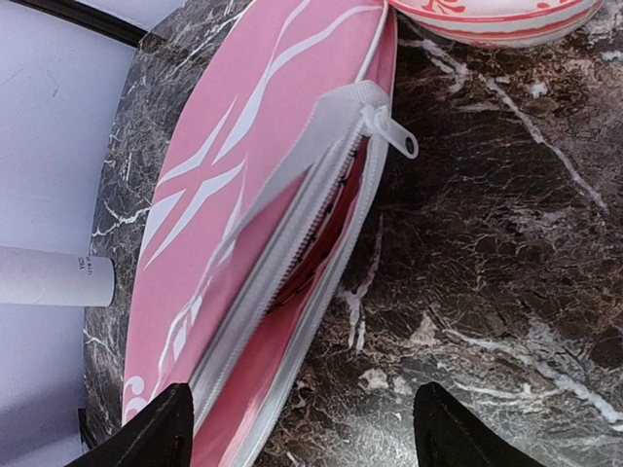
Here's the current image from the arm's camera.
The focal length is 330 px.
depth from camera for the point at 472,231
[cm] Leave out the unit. 13.3
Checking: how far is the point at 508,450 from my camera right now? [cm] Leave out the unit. 5.3
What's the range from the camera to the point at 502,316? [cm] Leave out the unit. 12.0
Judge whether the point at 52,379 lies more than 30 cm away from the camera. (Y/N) Y
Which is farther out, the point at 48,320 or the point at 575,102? point at 48,320
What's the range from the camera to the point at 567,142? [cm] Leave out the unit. 10.8
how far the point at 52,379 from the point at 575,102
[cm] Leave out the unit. 73.6
